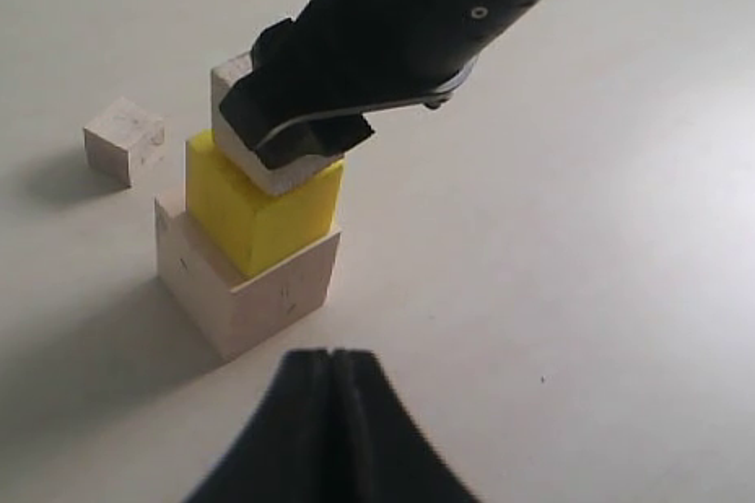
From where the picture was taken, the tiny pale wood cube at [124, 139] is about 21.6in away.
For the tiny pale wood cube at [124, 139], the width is 2.2in.
